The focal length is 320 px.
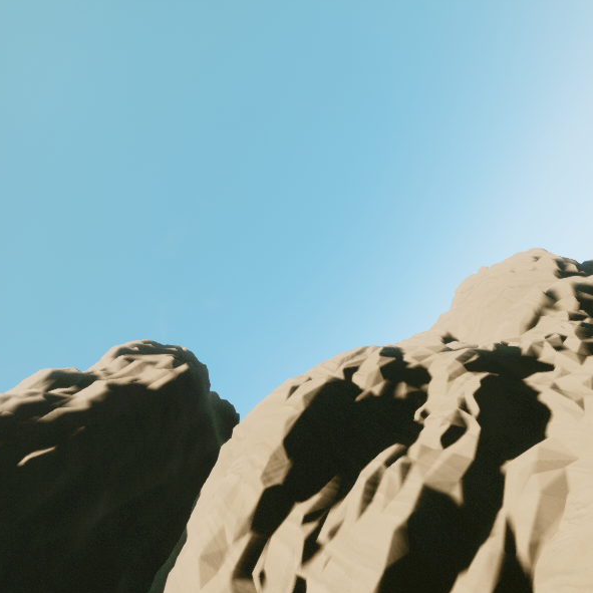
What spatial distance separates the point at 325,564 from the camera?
927 centimetres

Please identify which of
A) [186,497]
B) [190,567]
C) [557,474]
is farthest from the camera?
[186,497]

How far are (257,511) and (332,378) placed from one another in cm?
763

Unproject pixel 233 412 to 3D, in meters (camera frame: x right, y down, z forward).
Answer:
(-10.38, 19.26, 52.53)

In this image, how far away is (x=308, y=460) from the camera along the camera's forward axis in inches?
491

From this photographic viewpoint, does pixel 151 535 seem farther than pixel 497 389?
Yes

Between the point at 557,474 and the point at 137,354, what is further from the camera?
the point at 137,354

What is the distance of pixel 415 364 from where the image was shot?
58.4 feet

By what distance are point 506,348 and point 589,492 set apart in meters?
10.1

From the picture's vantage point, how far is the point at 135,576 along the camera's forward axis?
19539mm

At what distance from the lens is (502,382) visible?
15.7 metres

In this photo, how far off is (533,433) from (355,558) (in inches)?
370

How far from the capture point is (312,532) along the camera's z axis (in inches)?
401

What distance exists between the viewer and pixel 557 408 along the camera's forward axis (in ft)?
44.2

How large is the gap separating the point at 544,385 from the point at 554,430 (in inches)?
111

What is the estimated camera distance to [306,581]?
9.30 m

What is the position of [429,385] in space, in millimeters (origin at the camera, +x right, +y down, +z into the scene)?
(6813, 4603, 16353)

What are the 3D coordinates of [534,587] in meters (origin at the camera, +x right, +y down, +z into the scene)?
(5.84, 7.16, 7.81)

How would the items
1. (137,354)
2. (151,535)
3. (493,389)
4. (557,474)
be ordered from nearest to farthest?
1. (557,474)
2. (493,389)
3. (151,535)
4. (137,354)

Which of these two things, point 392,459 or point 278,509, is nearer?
point 278,509

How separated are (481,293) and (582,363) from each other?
60.6 ft

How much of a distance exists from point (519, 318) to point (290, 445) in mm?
17992

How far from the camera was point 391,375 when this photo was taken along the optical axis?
16.9 meters
